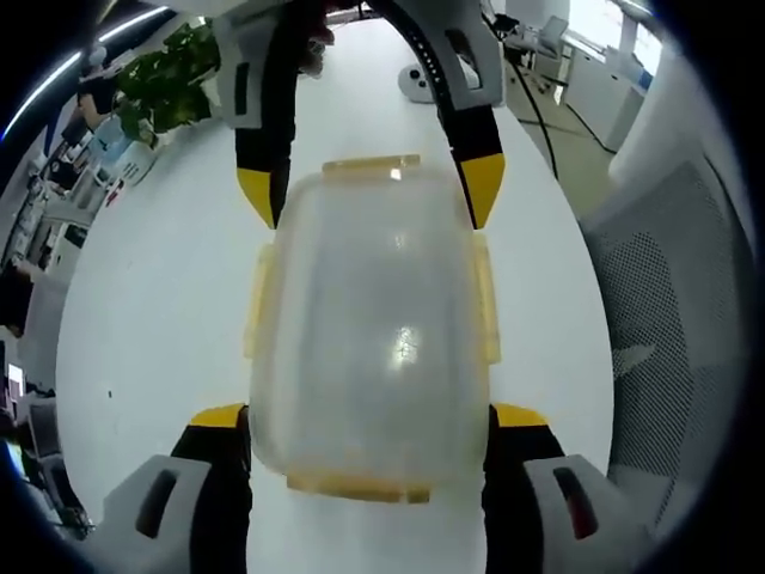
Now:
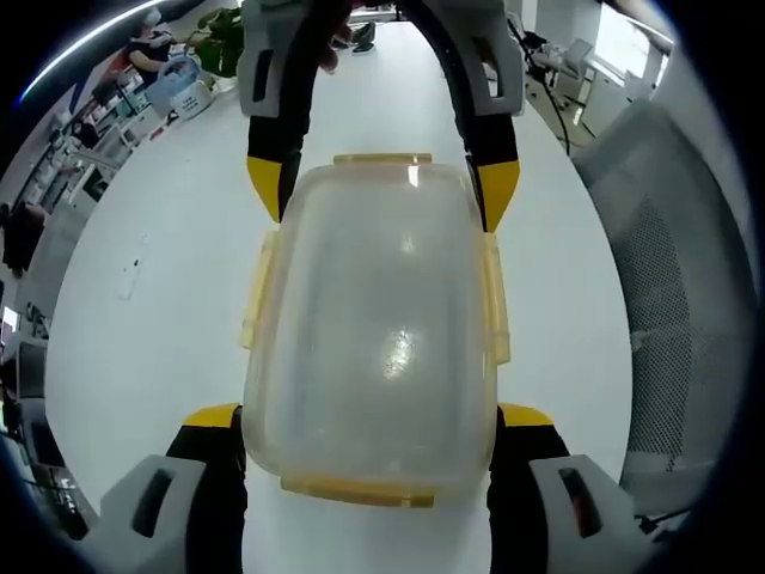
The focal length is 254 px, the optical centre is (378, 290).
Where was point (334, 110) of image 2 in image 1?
hidden
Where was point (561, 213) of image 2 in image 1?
[556, 354]
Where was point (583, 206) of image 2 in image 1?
[590, 322]
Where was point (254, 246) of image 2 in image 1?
hidden
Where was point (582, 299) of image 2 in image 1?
hidden
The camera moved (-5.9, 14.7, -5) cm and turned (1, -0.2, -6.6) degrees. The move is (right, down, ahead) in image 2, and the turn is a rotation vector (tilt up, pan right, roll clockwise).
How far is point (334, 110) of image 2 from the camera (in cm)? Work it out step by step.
Match in image 1: hidden, so can't triangulate
Estimated depth ≈ 30.4 cm
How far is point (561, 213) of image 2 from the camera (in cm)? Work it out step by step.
Match in image 1: (556, 354)
Lens distortion: too large to triangulate
Estimated depth ≈ 20.4 cm
